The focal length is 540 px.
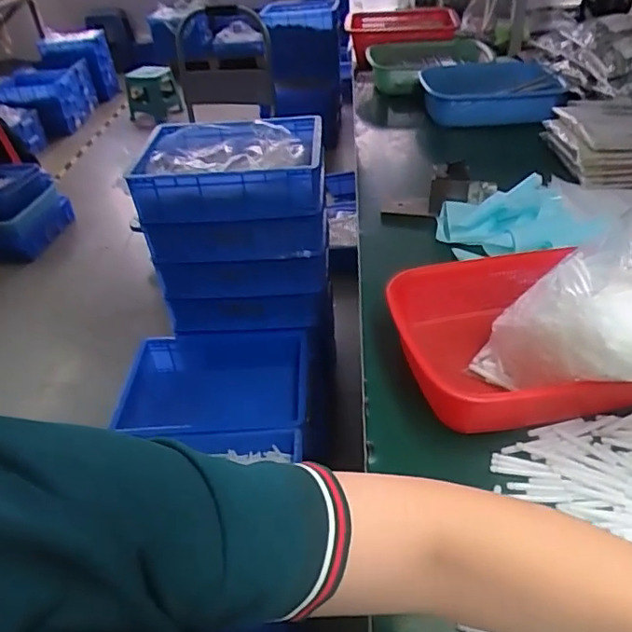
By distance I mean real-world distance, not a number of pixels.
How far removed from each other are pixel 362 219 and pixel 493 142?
51.2 cm

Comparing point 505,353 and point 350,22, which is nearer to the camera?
point 505,353

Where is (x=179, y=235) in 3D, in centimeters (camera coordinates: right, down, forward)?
(-29.7, -17.5, 117.2)

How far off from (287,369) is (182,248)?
1.362ft

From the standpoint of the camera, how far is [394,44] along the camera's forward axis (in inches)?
56.87

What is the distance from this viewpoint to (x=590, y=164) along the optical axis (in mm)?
883

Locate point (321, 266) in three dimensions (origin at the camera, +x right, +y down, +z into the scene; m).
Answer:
(0.012, -0.114, 1.229)

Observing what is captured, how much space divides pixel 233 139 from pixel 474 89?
557 mm

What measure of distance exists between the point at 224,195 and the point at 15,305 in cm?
144.3

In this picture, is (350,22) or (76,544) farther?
(350,22)

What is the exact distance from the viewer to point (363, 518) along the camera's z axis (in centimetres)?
29.1

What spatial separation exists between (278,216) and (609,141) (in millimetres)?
628

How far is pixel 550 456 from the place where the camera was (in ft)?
1.621

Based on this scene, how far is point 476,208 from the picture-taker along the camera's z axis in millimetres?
785

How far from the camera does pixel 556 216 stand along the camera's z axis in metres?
0.764

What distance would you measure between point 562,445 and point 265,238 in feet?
2.656

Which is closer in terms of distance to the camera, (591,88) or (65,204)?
(591,88)

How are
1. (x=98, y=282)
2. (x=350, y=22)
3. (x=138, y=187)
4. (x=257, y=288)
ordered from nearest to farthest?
(x=138, y=187) → (x=257, y=288) → (x=350, y=22) → (x=98, y=282)

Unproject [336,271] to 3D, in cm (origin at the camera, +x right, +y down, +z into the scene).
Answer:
(7.4, -16.4, 200.1)

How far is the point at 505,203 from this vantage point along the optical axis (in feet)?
2.546

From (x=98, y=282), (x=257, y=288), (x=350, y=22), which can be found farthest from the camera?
(x=98, y=282)

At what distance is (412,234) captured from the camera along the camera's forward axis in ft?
2.706

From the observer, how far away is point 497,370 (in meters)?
0.557
